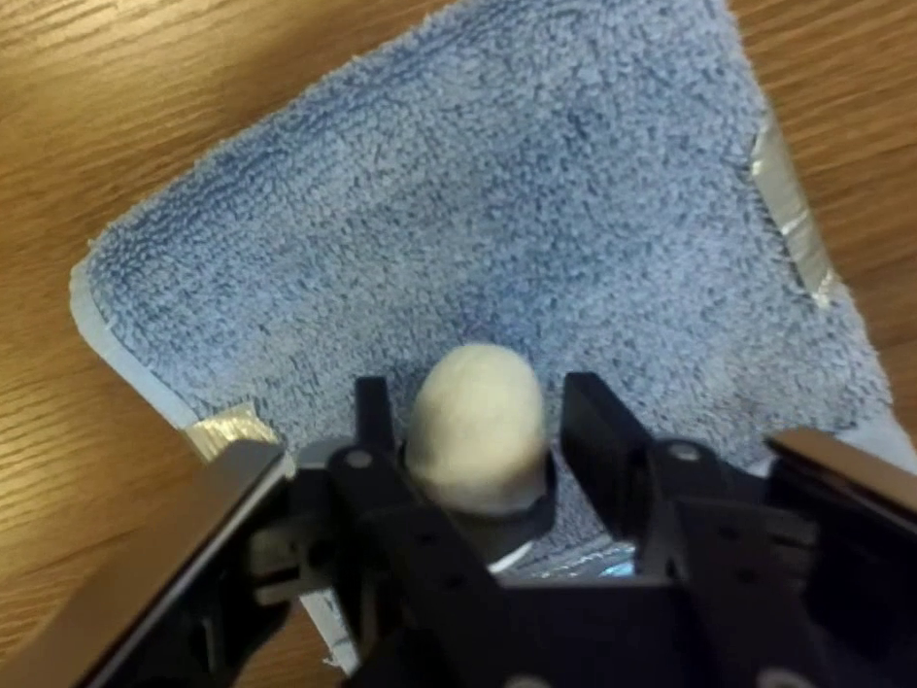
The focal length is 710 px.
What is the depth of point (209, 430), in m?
0.199
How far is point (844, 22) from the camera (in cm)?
17.8
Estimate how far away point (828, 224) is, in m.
0.196
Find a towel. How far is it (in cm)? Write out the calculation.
Pixel: (363, 250)
Opposite edges: (103, 231), (814, 231)
Apparent size = 814 − 103 = 711 px
Physical size ≈ 17.6 cm
Distance from the camera = focal length × physical size / apparent size = 710 × 17.6 / 711 = 17.6 cm
